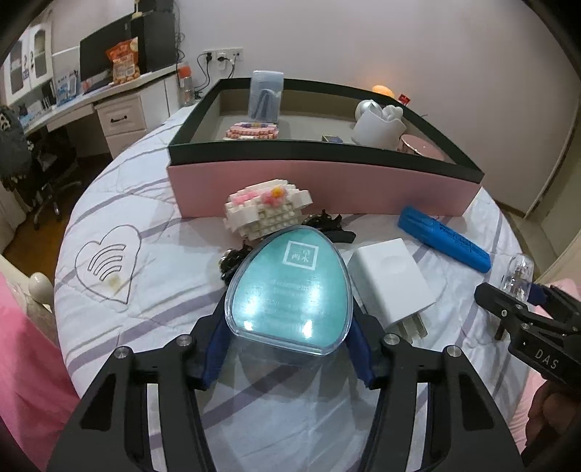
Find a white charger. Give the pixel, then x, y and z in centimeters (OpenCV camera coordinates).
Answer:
(390, 279), at (5.9, 2.3, 11.5)

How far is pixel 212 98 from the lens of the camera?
22.4cm

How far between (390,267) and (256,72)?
214 mm

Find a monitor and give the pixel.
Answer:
(105,58)

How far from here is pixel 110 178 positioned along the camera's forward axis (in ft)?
0.59

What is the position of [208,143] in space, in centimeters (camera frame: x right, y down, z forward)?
(-4.5, -5.6, 11.8)

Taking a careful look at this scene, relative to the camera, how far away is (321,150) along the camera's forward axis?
5.11 inches

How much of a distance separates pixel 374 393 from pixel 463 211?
0.21 metres

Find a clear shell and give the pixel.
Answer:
[289, 287]

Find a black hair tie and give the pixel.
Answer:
(327, 223)

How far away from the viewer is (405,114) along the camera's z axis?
26.3cm

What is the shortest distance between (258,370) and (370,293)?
72 millimetres

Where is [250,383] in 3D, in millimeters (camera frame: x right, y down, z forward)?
(-17, 69, 89)

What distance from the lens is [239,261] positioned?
0.12 meters

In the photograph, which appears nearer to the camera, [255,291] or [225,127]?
[255,291]

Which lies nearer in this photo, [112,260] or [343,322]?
[343,322]

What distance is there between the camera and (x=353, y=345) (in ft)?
0.28

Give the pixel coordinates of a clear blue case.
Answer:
[265, 96]

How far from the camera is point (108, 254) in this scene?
124mm

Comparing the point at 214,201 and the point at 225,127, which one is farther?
the point at 225,127

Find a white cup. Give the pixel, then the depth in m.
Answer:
(378,125), 0.200 m

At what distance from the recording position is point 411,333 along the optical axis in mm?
110

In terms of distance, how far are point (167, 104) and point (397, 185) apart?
50.44 inches
